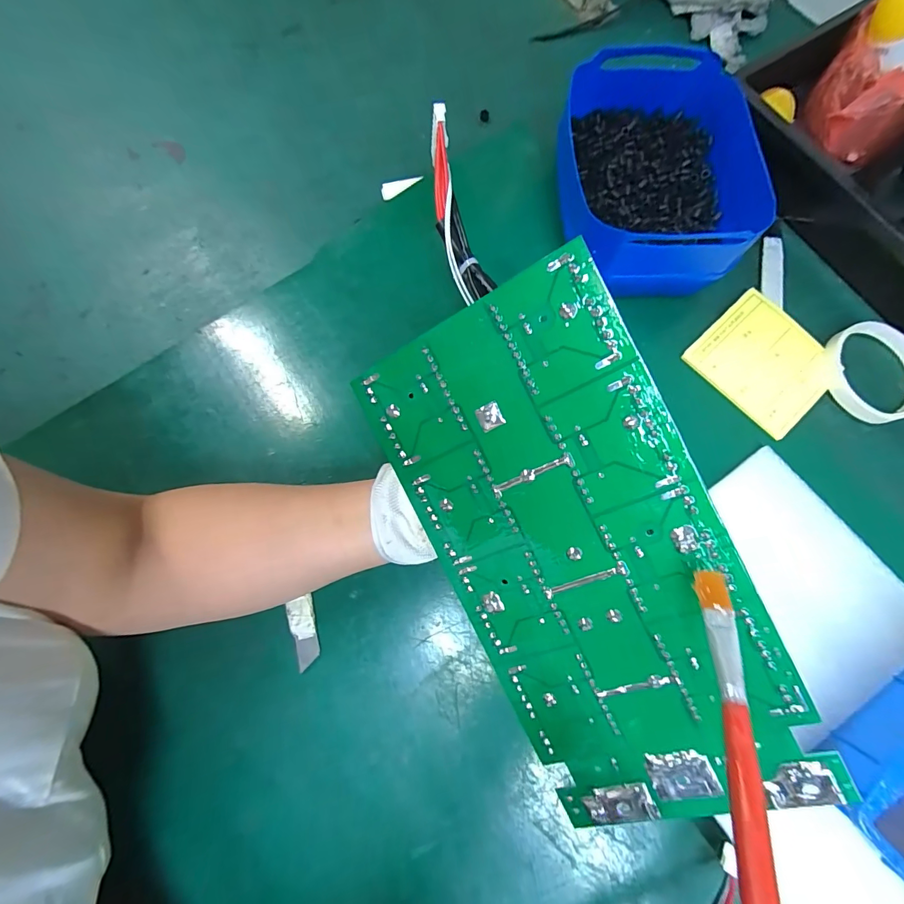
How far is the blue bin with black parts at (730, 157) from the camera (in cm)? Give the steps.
Endpoints: (665, 44), (667, 296)
Actual span ≈ 22.1 cm
Span in the image = √((667 − 665)² + (296 − 44)²) = 252 px
Focal length ≈ 410 px
Distance from the camera = focal length × actual span ÷ span in the image = 410 × 22.1 ÷ 252 = 36.0 cm
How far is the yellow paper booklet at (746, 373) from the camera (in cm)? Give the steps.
Endpoints: (716, 320), (813, 406)
Actual span ≈ 11.3 cm
Span in the image = √((813 − 716)² + (406 − 320)²) = 130 px
Distance from the camera = focal length × actual span ÷ span in the image = 410 × 11.3 ÷ 130 = 35.6 cm
